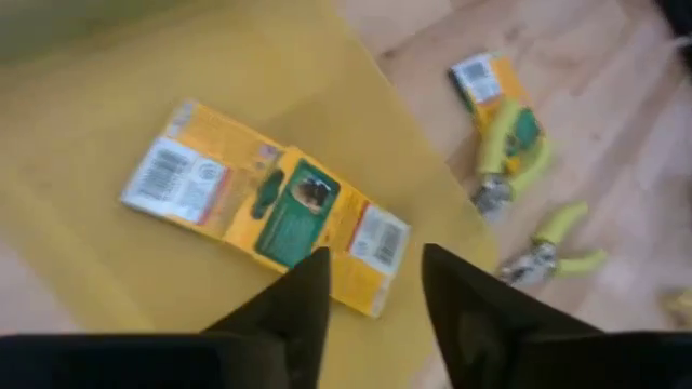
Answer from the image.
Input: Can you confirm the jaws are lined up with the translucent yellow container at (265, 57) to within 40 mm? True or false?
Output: false
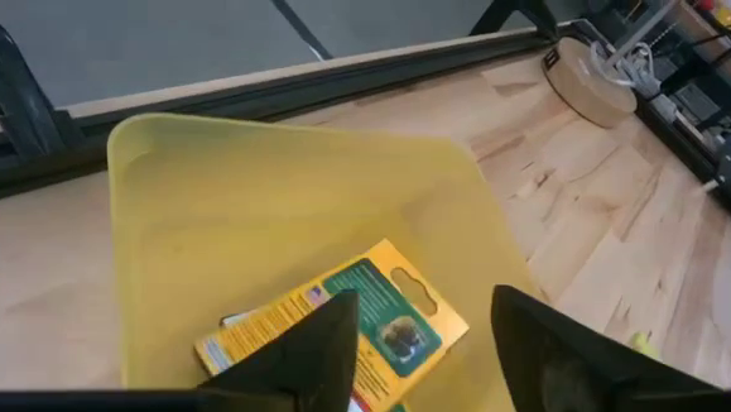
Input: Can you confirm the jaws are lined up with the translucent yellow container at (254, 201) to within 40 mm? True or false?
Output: false
